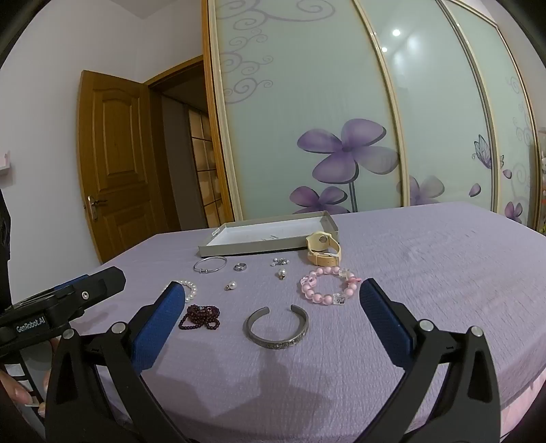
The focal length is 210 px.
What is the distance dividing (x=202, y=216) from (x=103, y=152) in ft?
5.801

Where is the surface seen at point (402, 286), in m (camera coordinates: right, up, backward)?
(0.170, -0.085, -0.229)

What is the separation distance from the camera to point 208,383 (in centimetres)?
14.1

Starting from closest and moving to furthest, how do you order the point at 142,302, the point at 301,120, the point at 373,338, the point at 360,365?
1. the point at 360,365
2. the point at 373,338
3. the point at 142,302
4. the point at 301,120

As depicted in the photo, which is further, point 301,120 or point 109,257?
point 109,257

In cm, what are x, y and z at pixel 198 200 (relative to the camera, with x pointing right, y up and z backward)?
(-99.4, 28.6, -271.4)

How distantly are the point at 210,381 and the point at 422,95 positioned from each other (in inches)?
50.20

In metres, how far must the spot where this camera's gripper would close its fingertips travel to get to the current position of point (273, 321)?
0.120

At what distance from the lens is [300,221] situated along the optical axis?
1.916 ft

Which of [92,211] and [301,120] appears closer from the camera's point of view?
[301,120]

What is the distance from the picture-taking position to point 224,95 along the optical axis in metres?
0.877

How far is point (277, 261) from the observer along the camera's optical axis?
1.232 feet

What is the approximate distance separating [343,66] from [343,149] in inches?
16.68

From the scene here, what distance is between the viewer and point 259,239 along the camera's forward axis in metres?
0.503

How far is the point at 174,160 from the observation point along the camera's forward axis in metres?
2.157

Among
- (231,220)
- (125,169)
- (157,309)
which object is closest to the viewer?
(157,309)

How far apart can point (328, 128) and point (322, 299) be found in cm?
82.4

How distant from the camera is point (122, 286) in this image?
119 mm

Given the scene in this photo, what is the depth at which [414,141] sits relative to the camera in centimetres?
80.8

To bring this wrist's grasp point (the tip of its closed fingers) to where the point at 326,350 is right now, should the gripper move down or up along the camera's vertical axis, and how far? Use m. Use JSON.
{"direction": "down", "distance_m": 0.084}

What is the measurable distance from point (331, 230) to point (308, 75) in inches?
30.45

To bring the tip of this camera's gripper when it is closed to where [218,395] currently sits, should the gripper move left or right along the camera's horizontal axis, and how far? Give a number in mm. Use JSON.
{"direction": "left", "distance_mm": 46}

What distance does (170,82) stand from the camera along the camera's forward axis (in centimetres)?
161.6

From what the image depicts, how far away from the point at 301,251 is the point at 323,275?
0.103m

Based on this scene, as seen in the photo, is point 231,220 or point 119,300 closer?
point 119,300

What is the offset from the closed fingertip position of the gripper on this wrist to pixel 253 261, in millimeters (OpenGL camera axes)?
(-37, -40, -261)

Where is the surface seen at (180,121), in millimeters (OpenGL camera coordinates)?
(-1184, 1294, -2313)
